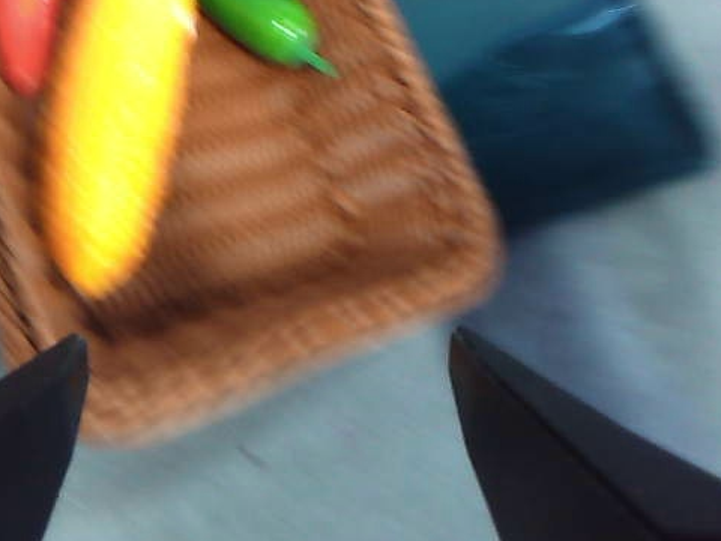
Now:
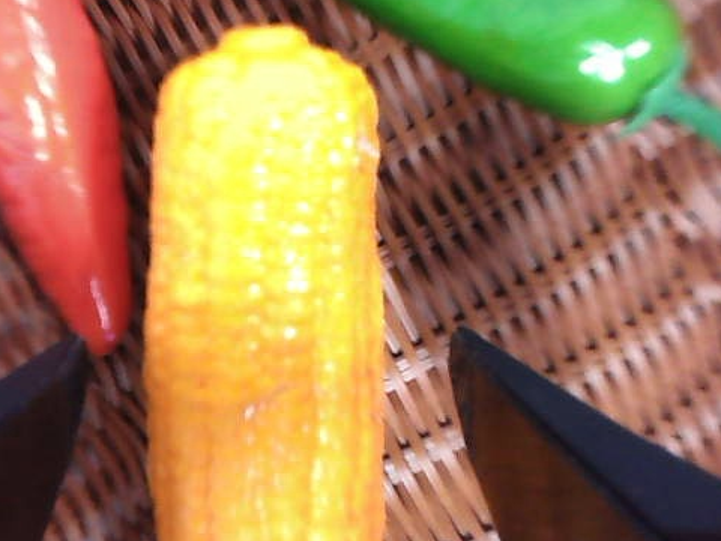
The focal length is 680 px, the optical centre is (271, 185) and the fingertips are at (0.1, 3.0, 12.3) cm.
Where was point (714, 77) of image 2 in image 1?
[327, 54]
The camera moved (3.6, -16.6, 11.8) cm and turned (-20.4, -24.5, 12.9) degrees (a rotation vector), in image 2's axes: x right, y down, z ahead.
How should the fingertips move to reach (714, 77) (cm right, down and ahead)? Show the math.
Match in image 1: (327, 54)
Lens distortion: small
With the camera's turn undone = (327, 54) rotated by (20.4, 24.5, -12.9) degrees = (613, -326)
Parallax in y = -326 − 77 = -403 px
Pixels from centre = -326 − 185 = -511 px
Depth = (focal length × move down − pixels from centre × move ahead) ÷ parallax = (680 × (-16.6) − (-511) × 11.8) ÷ (-403) = (-11288 − (-6029.8)) ÷ (-403) = -5258.2 ÷ (-403) = 13.0 cm
Right of the camera = (x − centre x) × depth ÷ focal length = (714 − 271) × 13.0 ÷ 680 = 8.5 cm
Down from the camera = (y − centre y) × depth ÷ focal length = (77 − 185) × 13.0 ÷ 680 = -2.1 cm
Offset = (right, down, depth) − fingertips = (8.5, -2.1, 13.0) − (0.1, 3.0, 12.3) = (8.4, -5.1, 0.7) cm
Is that point where the fingertips would close? no
